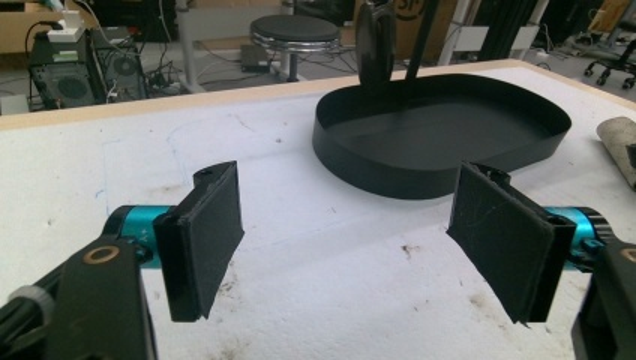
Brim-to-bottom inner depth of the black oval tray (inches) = 1
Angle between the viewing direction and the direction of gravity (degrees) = 52
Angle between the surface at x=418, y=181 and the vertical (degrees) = 1
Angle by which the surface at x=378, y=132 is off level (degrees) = 0
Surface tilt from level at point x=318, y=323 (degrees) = 0
